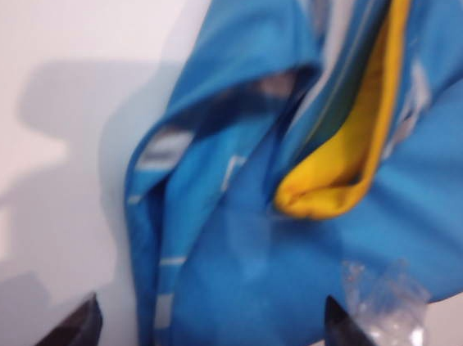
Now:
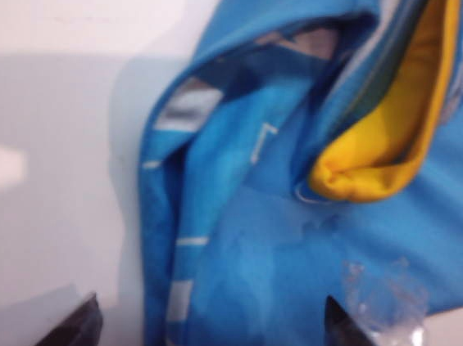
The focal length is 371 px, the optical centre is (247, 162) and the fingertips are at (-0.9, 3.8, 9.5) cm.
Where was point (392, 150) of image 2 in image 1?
[349, 171]
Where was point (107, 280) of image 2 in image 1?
[104, 290]
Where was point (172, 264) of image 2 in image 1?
[157, 280]
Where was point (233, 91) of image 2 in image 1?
[203, 131]
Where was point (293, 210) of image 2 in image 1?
[267, 225]
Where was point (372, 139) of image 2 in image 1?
[330, 162]
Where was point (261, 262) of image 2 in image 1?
[237, 273]
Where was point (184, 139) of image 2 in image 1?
[161, 176]
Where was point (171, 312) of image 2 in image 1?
[158, 320]
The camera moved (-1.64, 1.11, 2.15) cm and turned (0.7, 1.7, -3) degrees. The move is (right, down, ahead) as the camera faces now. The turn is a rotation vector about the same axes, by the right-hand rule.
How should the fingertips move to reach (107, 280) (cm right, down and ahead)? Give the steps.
In image 1: (104, 290)
Lens distortion: small
Without the rotation = (104, 290) rotated by (-0.7, -1.7, 3) degrees = (84, 289)
Shift in x = 84 - 107 = -23 px
Pixels from centre = 84 - 247 = -163 px
Depth = (focal length × move right - pixels from centre × move ahead) / shift = (371 × (-1.64) - (-163) × 2.15) / (-23) = (-608.44 - (-350.45)) / (-23) = -257.99 / (-23) = 11.2 cm
Right of the camera = (x - centre x) × depth / focal length = (107 - 247) × 11.2 / 371 = -4.2 cm
Down from the camera = (y - centre y) × depth / focal length = (280 - 162) × 11.2 / 371 = 3.6 cm
From the fingertips = (right, down, depth) - fingertips = (-4.2, 3.6, 11.2) - (-0.9, 3.8, 9.5) = (-3.3, -0.2, 1.7) cm
Is that point where the fingertips would close? no
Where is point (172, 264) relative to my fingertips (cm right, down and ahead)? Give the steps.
In image 1: (157, 280)
Lens distortion: small
Without the rotation = (157, 280) rotated by (-0.7, -1.7, 3) degrees = (139, 281)
Shift in x = 139 - 172 = -33 px
Pixels from centre = 139 - 247 = -108 px
Depth = (focal length × move right - pixels from centre × move ahead) / shift = (371 × (-1.64) - (-108) × 2.15) / (-33) = (-608.44 - (-232.2)) / (-33) = -376.24 / (-33) = 11.4 cm
Right of the camera = (x - centre x) × depth / focal length = (172 - 247) × 11.4 / 371 = -2.3 cm
Down from the camera = (y - centre y) × depth / focal length = (264 - 162) × 11.4 / 371 = 3.1 cm
From the fingertips = (right, down, depth) - fingertips = (-2.3, 3.1, 11.4) - (-0.9, 3.8, 9.5) = (-1.4, -0.7, 1.9) cm
Is that point where the fingertips would close? no
